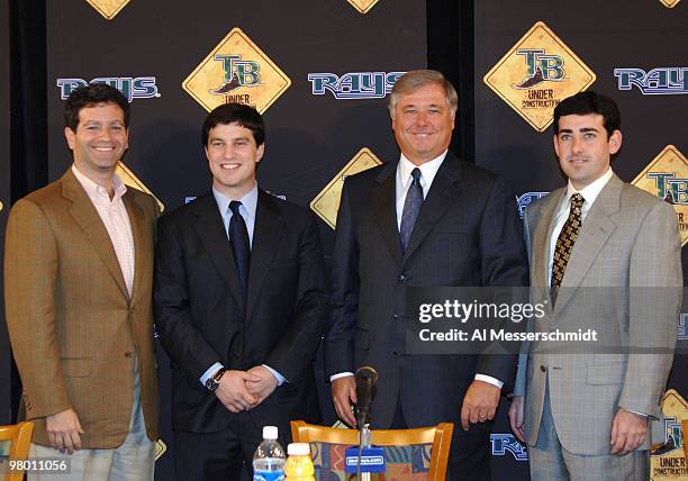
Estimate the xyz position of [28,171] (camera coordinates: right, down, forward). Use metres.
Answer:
(-1.40, -0.31, 4.17)

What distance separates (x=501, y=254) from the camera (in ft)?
10.7

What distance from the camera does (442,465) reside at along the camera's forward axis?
2.46 m

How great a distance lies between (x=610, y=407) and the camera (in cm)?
309

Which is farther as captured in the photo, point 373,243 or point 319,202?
point 319,202

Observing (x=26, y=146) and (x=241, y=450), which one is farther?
(x=26, y=146)

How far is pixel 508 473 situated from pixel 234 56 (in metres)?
2.20

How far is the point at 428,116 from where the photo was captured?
3.41m

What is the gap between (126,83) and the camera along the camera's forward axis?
13.6 feet

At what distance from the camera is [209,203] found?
3.51 m

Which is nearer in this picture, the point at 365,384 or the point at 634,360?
the point at 365,384

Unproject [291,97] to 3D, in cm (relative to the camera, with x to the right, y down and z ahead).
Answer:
(-23, -63, 415)

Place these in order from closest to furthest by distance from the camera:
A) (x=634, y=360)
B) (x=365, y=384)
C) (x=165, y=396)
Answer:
(x=365, y=384), (x=634, y=360), (x=165, y=396)

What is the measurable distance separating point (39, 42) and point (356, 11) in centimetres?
142

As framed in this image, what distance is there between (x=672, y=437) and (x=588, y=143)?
1550 millimetres

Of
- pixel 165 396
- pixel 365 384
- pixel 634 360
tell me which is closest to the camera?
pixel 365 384

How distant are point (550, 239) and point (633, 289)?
1.16ft

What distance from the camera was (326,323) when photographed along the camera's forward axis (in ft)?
11.3

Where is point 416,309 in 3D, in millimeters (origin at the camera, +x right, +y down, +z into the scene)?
(256, 244, 3312)

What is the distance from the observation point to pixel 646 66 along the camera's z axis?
162 inches

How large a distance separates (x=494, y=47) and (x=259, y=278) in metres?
1.55

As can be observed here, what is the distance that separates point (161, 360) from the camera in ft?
13.5

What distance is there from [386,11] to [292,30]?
0.42m
